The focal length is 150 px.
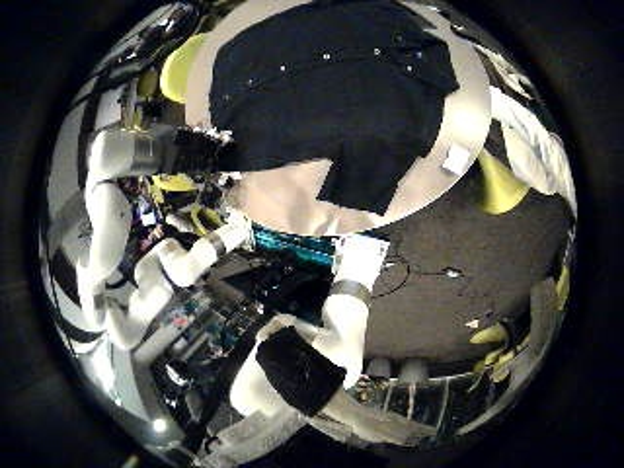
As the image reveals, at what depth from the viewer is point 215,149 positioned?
0.926ft

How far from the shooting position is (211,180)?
328mm

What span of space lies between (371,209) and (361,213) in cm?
2.8

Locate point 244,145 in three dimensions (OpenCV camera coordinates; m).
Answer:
(-0.156, -0.213, 0.319)

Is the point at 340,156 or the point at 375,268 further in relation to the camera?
the point at 375,268

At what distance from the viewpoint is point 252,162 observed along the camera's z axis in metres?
0.331

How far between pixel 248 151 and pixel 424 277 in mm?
1470

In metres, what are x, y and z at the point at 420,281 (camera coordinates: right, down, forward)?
(0.990, 0.451, 1.042)

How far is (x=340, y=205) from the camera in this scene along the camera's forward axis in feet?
0.928

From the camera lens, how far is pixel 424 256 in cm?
94.8

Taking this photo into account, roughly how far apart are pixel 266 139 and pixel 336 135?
0.159 m

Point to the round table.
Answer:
[453, 147]

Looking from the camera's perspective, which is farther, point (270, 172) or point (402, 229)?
point (402, 229)

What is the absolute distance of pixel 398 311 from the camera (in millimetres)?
1283

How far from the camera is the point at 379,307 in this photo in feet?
4.513

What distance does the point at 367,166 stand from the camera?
229 mm

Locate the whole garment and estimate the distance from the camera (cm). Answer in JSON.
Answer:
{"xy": [342, 98], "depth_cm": 19.3}

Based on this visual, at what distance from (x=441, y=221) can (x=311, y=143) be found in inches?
42.22

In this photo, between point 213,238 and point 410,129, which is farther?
point 213,238
